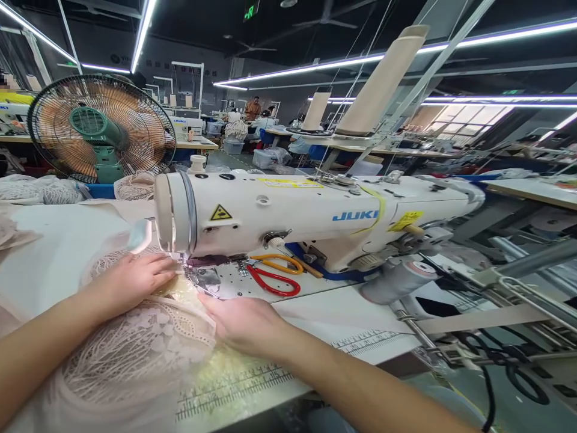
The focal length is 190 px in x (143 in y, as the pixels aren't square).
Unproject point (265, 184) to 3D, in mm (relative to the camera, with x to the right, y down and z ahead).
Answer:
(-25, -47, 217)

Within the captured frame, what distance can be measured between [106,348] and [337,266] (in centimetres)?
37.1

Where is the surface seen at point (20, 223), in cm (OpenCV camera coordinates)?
(-54.5, 2.0, 22.2)

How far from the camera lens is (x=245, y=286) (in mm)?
334

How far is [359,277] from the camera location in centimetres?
46.6

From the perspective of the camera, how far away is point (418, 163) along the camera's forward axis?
448.7 cm

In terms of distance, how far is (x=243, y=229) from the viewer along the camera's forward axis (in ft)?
0.600

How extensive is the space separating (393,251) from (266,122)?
4.834 m

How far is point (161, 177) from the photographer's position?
5.82 inches

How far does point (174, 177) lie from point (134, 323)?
24.2 centimetres

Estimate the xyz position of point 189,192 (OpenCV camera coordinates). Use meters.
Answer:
(-0.083, -0.028, 0.147)

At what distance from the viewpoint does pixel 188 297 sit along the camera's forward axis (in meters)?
0.263

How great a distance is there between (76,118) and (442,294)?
98.3 cm

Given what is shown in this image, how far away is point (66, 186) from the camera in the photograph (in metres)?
0.379

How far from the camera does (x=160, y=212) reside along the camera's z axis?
0.135 meters

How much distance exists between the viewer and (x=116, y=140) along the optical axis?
0.476m
